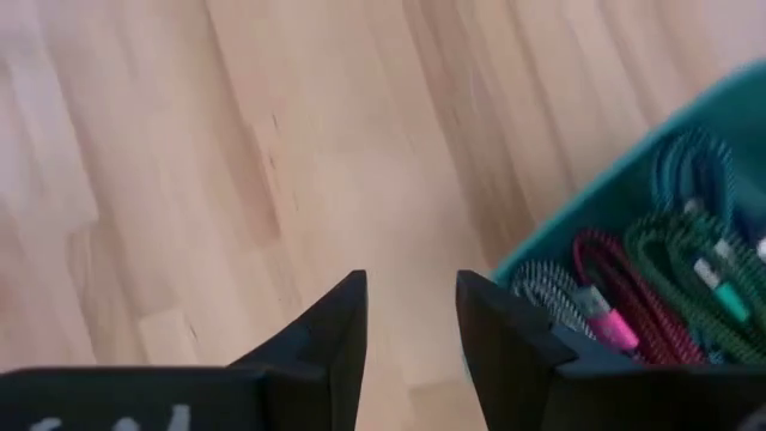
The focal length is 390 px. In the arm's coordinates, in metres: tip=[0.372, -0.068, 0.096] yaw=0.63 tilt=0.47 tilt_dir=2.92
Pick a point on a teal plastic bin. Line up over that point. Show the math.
Teal plastic bin: pixel (727, 109)
Spot straight below the gripper: (463, 252)
Offset right in the image: about 0.112 m
Offset up in the image: about 0.065 m
Image right, in the arm's axes = (cos(yaw), sin(yaw)) = (cos(0.63), sin(0.63)) = (0.808, 0.589)
Image up, in the arm's axes = (-sin(yaw), cos(yaw)) = (-0.589, 0.808)
Move = offset right * image right + offset up * image up = 0.112 * (0.808, 0.589) + 0.065 * (-0.589, 0.808) = (0.052, 0.118) m
New position = tip + move = (0.372, -0.068) + (0.052, 0.118) = (0.424, 0.050) m
Distance to move = sqrt(0.052^2 + 0.118^2) = 0.129 m
Lined up before moving (within 0.02 m)? 0.129 >= 0.02, so no
